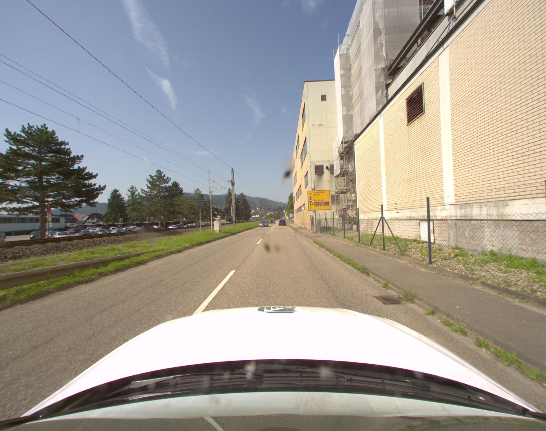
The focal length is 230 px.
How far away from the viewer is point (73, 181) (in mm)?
23300

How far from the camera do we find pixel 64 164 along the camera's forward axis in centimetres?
2437

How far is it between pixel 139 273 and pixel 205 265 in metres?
2.04

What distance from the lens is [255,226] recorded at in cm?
4964

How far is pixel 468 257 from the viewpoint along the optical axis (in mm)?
6509

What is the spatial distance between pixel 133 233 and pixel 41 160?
1669cm

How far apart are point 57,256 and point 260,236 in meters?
14.9

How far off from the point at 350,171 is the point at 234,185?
66.2 ft

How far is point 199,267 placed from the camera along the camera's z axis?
26.0ft

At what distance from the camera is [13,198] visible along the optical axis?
21853mm

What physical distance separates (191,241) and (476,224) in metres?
14.7

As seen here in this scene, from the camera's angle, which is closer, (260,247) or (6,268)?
(6,268)

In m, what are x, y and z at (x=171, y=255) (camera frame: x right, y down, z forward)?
(-4.83, 1.88, 10.97)

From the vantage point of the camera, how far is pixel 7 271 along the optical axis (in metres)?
6.74

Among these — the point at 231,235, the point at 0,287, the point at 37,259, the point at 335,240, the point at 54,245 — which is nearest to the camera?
the point at 0,287

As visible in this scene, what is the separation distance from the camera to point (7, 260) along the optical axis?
7737 millimetres

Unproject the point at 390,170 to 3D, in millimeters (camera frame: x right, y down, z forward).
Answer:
(6224, -2360, 12326)

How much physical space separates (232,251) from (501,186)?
33.4ft

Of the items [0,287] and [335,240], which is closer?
[0,287]

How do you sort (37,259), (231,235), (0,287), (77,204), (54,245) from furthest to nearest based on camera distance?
(77,204) > (231,235) > (54,245) > (37,259) > (0,287)

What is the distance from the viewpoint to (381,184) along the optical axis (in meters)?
13.4

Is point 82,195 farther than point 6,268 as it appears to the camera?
Yes

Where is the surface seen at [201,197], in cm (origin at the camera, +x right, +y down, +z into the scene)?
(-2176, -545, 7067)
